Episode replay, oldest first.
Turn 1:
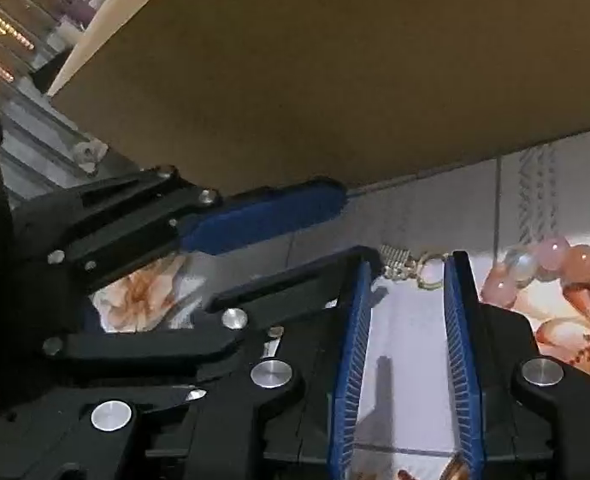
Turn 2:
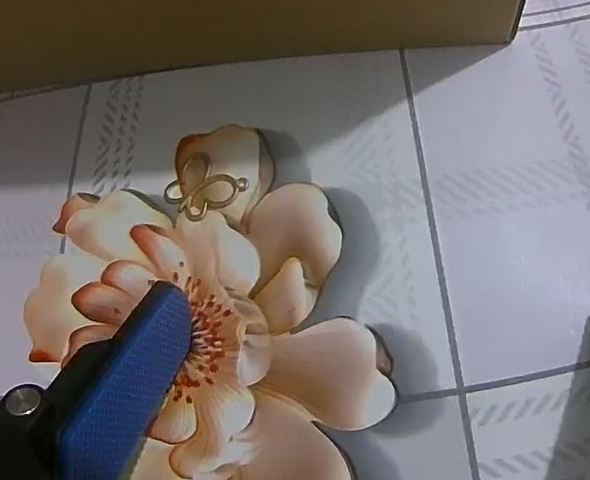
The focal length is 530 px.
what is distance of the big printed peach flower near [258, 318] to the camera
121 mm
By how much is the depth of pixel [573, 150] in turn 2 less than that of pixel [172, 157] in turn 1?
109 mm
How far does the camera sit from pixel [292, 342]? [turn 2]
118 mm
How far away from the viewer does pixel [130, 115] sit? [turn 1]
201 mm
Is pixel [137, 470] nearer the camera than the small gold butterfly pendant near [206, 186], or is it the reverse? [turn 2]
pixel [137, 470]
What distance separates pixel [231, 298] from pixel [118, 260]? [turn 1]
57 mm
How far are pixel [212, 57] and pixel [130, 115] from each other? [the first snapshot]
64 mm
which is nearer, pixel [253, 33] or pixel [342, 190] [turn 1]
pixel [253, 33]
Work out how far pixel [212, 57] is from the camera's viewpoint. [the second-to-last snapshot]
152 mm
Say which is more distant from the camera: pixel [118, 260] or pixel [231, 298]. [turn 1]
pixel [118, 260]
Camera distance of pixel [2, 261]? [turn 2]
139 mm
